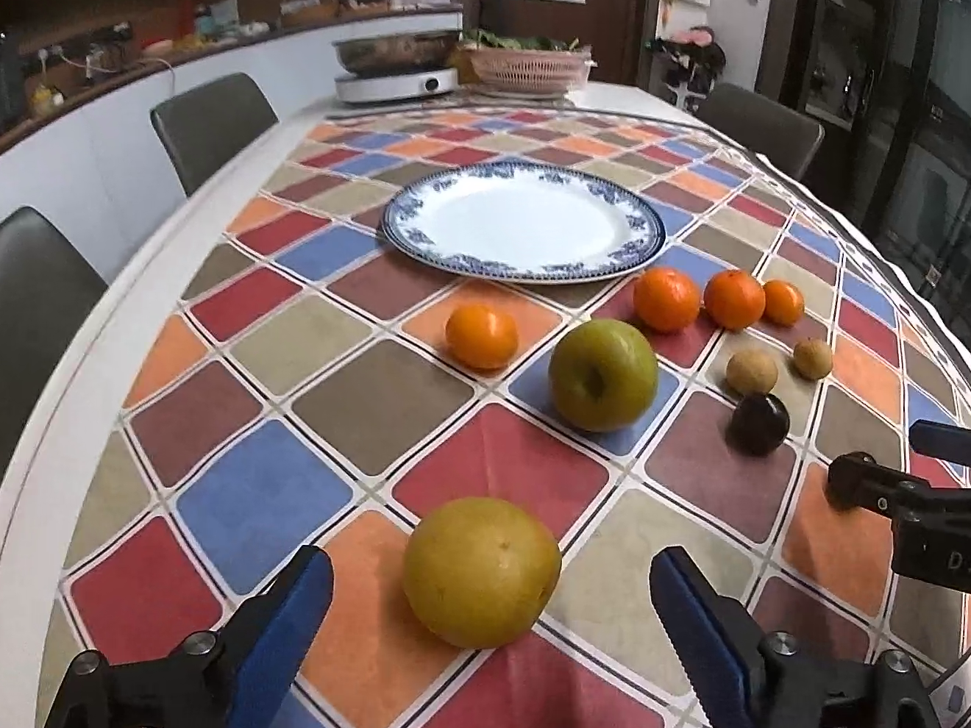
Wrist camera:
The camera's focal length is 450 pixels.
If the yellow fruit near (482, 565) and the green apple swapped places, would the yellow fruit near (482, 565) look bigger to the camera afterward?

No.

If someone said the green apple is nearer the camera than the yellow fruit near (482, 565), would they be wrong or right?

Wrong.

